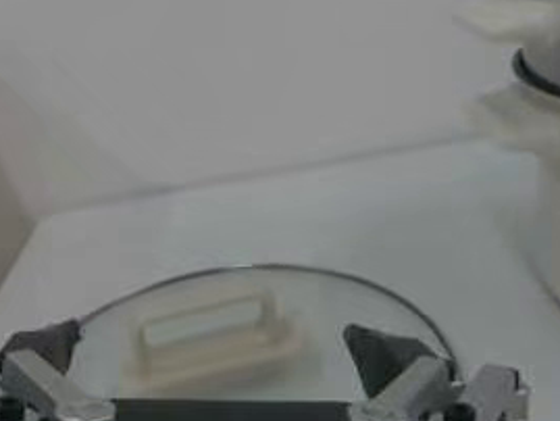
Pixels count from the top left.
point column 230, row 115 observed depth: 70.0 cm.
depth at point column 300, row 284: 52.5 cm.
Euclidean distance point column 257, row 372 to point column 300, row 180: 28.2 cm.
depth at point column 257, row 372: 44.8 cm.
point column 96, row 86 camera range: 67.8 cm.
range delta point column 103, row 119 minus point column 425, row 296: 20.1 cm.
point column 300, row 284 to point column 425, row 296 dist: 9.0 cm.
